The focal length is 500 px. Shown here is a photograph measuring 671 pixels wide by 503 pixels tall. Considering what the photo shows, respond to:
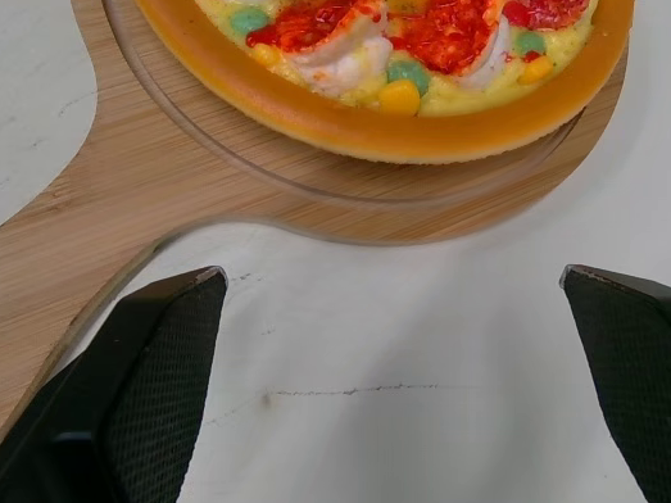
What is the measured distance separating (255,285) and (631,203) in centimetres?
13.4

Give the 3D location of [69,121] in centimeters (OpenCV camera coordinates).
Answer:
(-8.0, -3.9, 15.3)

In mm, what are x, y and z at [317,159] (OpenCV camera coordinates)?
(-5, -28, 152)

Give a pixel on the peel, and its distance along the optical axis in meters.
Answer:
(101, 232), 0.146 meters

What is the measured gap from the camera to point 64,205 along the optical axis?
0.15 metres

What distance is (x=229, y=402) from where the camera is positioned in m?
0.14

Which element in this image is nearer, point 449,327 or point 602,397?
point 602,397

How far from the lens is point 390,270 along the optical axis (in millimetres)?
156

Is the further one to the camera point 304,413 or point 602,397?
point 304,413

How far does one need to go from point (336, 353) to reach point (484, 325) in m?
0.05

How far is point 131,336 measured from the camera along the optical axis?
0.07 meters

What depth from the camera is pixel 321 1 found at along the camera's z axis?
0.448ft

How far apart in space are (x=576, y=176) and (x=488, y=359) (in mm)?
72

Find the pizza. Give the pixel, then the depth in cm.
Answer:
[384,16], 13.5 cm

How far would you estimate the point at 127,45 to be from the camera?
0.16 m

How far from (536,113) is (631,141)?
60 millimetres

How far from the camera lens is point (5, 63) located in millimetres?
155

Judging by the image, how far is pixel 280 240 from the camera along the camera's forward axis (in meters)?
0.15

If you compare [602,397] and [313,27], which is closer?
[602,397]
